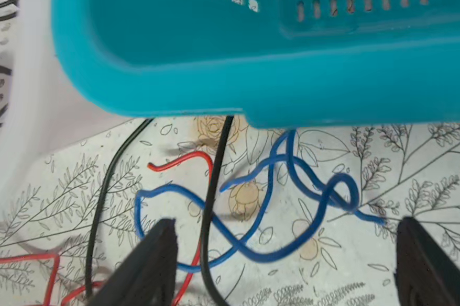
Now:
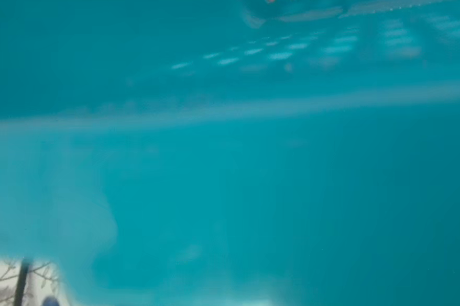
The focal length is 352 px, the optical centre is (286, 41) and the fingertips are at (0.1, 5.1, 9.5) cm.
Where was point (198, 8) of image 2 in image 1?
[252, 21]
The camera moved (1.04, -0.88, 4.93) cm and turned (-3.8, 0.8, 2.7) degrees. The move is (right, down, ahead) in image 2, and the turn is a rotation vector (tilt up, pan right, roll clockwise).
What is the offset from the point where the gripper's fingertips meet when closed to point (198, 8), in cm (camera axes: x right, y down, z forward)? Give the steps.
In image 1: (252, 21)
Lens distortion: small
Without the rotation = (252, 21) rotated by (3.8, -0.8, -2.7) degrees = (245, -1)
Disparity in x = 245 - 198 = 47 px
Pixels from centre = 245 - 286 = -41 px
Depth = (focal length * move right - pixels from centre * move ahead) / disparity = (352 * 1.04 - (-41) * 4.93) / 47 = (366.08 - (-202.13)) / 47 = 568.21 / 47 = 12.1 cm
Right of the camera = (x - centre x) * depth / focal length = (198 - 286) * 12.1 / 352 = -3.0 cm
Down from the camera = (y - centre y) * depth / focal length = (8 - 41) * 12.1 / 352 = -1.1 cm
Offset = (right, down, depth) - fingertips = (-3.0, -1.1, 12.1) - (0.1, 5.1, 9.5) = (-3.1, -6.2, 2.6) cm
Between the fingers? no
